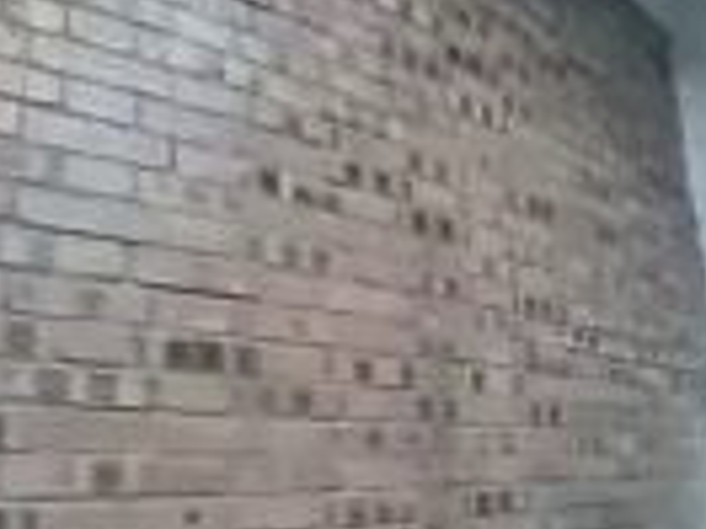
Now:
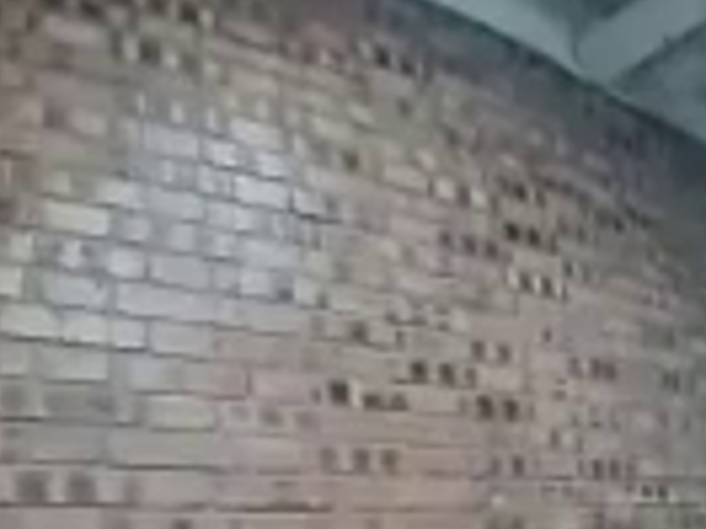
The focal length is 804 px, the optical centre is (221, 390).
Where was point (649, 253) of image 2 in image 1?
[590, 106]
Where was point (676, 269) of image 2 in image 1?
[615, 127]
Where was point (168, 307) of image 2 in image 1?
[89, 66]
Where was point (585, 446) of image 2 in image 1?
[519, 281]
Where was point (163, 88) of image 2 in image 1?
out of view
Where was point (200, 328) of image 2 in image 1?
[122, 93]
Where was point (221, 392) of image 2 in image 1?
[143, 163]
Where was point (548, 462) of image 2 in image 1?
[481, 290]
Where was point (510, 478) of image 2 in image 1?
[443, 299]
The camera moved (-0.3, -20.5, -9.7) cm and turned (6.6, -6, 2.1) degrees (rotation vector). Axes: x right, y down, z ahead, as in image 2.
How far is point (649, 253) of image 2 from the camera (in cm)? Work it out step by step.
Same point in image 1: (590, 106)
Lens distortion: too large to triangulate
Depth ≈ 207.9 cm
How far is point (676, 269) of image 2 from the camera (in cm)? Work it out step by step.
Same point in image 1: (615, 127)
Lens distortion: too large to triangulate
Depth ≈ 214.3 cm
